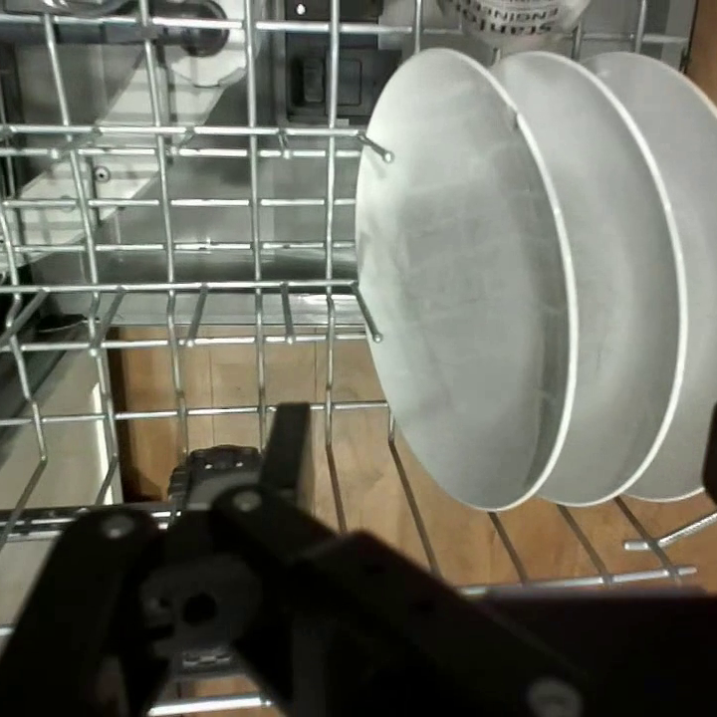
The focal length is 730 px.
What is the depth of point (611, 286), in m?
0.273
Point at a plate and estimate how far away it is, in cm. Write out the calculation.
Location: (464, 272)
Edges: (424, 51), (507, 507)
Apparent size = √((507 - 424)² + (507 - 51)²) = 463 px
Actual size ≈ 19.0 cm
Distance = focal length · actual size / apparent size = 730 · 19.0 / 463 = 30.0 cm
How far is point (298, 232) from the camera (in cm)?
42.1
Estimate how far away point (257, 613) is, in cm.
11.7
